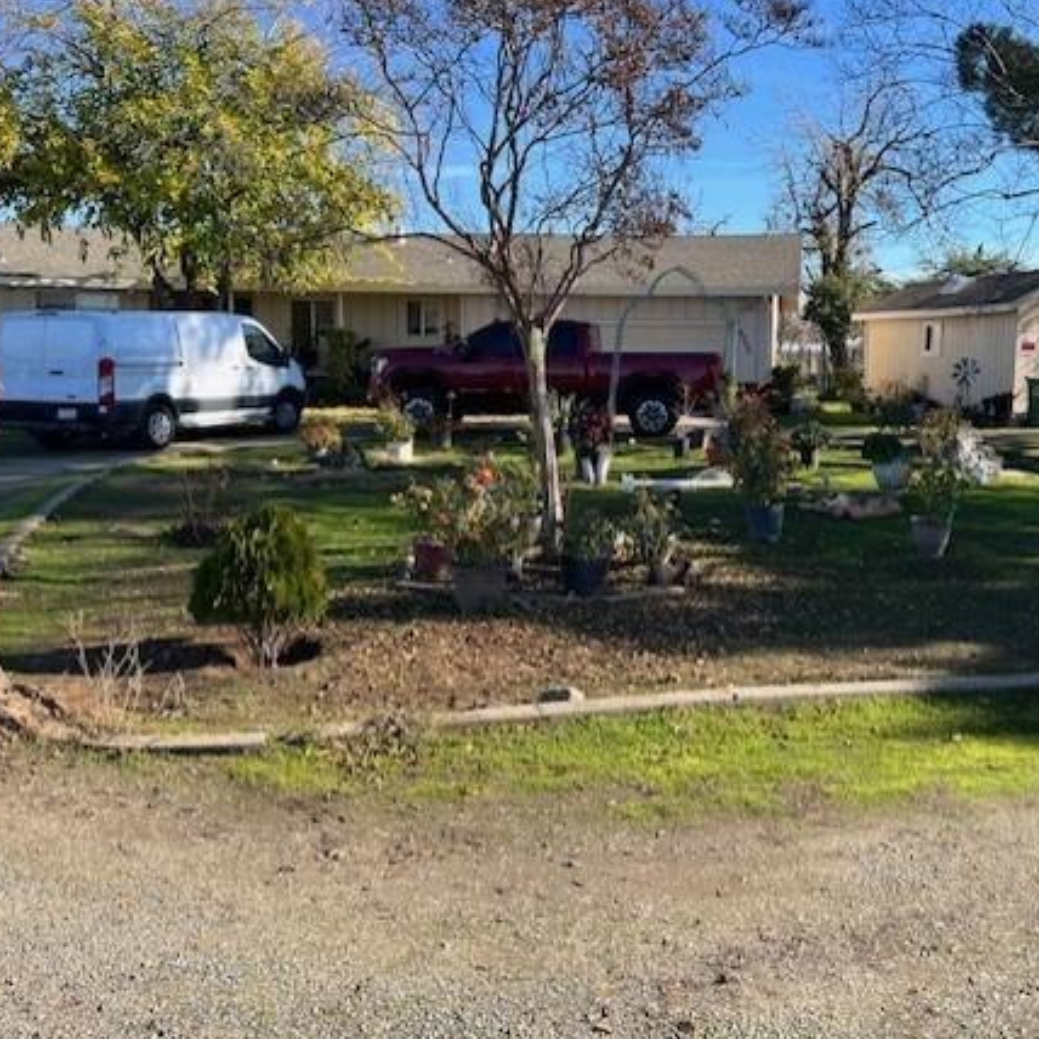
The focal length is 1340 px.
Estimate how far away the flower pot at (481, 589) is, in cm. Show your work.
Edges: (451, 588), (510, 588)
Real size ≈ 36.4 cm
Apparent size = 510 - 451 = 59 px
Depth = focal length * real size / apparent size = 1340 * 36.4 / 59 = 826.7 cm
